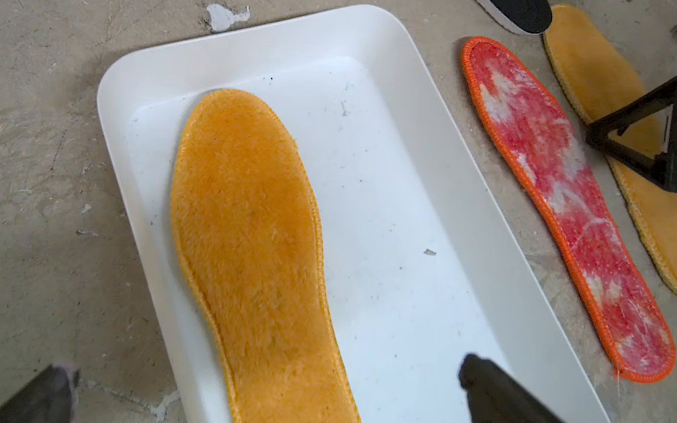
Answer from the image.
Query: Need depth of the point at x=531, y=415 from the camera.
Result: 8.7 cm
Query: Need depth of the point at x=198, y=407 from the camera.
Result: 19.2 cm
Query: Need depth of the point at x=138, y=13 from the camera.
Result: 22.6 cm
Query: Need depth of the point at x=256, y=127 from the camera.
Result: 22.3 cm
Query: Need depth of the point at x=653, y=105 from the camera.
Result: 28.9 cm
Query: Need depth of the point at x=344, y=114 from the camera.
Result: 26.4 cm
